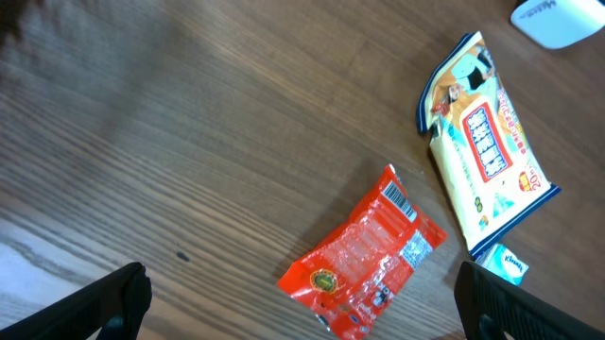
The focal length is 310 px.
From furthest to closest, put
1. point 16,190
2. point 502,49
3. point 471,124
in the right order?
1. point 502,49
2. point 471,124
3. point 16,190

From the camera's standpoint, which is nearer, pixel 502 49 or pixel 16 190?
pixel 16 190

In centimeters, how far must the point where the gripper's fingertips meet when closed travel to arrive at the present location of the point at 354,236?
21.8

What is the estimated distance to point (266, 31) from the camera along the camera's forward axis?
0.308 metres

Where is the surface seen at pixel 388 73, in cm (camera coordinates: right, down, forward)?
(9.5, -10.9, 34.2)

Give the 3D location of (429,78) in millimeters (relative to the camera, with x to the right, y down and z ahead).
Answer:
(142, -103, 343)

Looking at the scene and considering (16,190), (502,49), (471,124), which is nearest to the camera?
(16,190)

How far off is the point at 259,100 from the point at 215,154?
0.227ft

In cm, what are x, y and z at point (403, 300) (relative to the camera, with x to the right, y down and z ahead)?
(11.5, 14.9, 35.0)

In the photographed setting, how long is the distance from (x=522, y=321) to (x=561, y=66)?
48.3 centimetres

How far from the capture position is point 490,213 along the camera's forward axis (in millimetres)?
348

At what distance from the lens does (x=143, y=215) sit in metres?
0.282

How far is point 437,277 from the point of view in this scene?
1.185ft

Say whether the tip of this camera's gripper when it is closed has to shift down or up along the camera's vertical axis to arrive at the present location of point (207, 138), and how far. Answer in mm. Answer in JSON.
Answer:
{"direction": "up", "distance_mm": 65}

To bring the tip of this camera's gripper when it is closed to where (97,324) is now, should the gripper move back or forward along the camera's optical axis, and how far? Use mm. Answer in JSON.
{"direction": "back", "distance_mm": 22}

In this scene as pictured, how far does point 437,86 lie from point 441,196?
12.8 cm

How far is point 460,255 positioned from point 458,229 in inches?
1.24

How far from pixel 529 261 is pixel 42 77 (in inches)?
22.54

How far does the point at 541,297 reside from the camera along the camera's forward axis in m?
0.402

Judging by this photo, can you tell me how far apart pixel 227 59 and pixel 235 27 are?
33 mm

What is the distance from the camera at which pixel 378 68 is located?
0.339 metres

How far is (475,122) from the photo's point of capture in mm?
325

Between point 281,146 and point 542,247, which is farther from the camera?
point 542,247

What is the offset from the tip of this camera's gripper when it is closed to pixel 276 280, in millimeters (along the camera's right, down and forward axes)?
(-26, 79, 218)

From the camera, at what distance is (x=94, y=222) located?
27.2 cm

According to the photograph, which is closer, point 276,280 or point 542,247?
point 276,280

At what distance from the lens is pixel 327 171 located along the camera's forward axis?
1.067 ft
